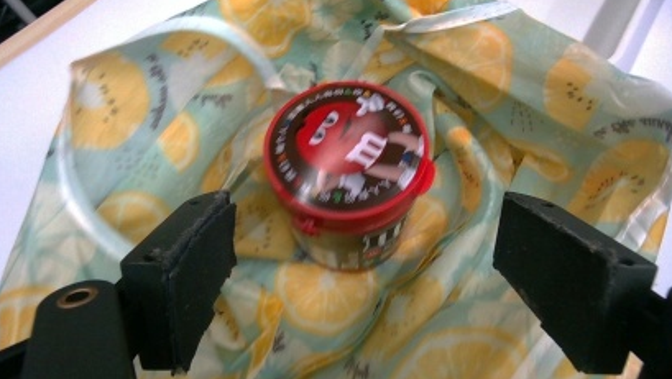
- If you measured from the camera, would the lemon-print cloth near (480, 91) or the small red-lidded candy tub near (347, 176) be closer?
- The small red-lidded candy tub.
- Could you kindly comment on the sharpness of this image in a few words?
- Slightly soft and blurry
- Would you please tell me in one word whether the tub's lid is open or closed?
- Closed
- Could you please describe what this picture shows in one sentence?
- A small round tub with a red cartoon-decorated lid sits on a crumpled fruit-print cloth, with the black jaws of a gripper on either side.
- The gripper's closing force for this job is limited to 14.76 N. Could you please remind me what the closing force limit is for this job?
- 14.76 N
